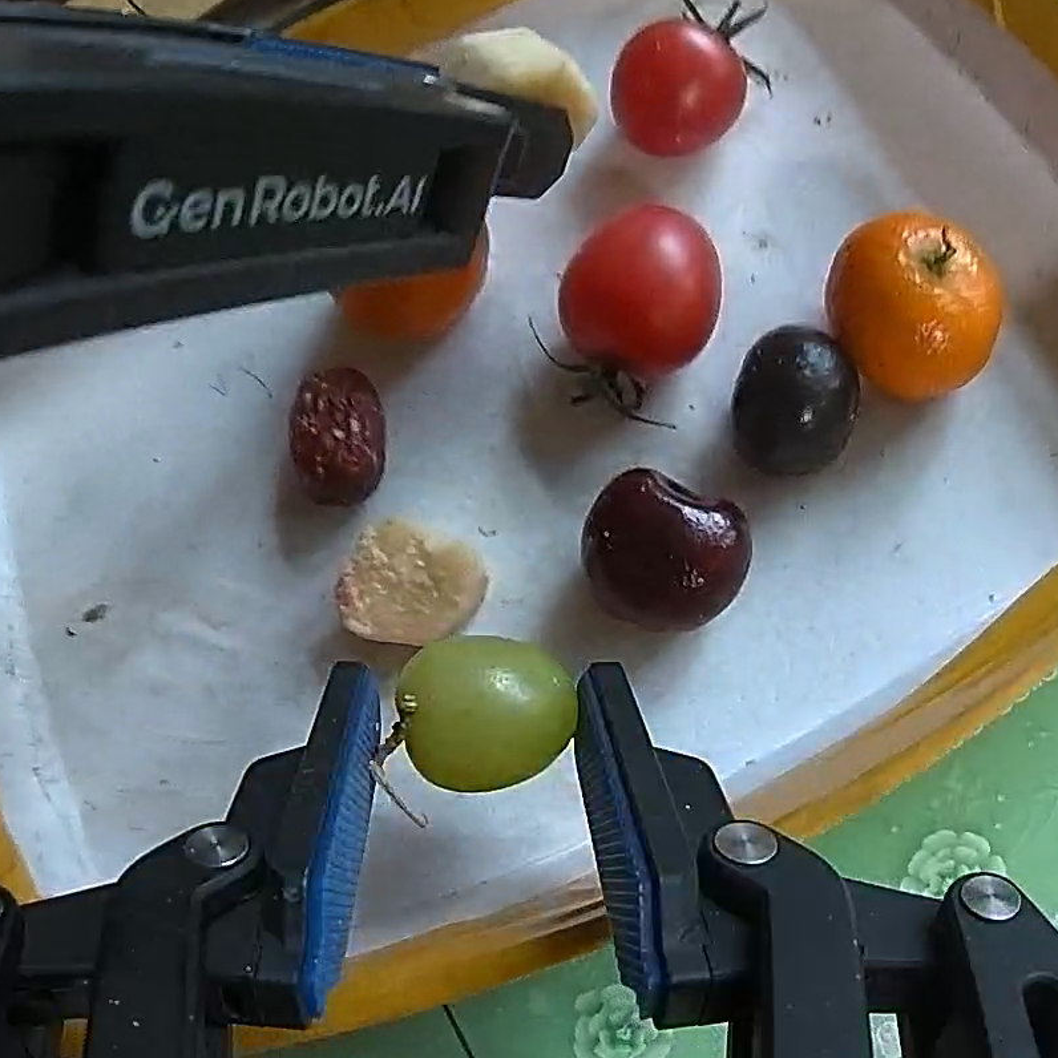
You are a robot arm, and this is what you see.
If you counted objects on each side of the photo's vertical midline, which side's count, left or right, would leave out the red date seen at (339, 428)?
Right.
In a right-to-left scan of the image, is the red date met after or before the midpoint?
After.
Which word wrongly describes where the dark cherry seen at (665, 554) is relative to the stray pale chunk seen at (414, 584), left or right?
Left.
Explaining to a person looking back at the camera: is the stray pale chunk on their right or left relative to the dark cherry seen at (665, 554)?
Right.
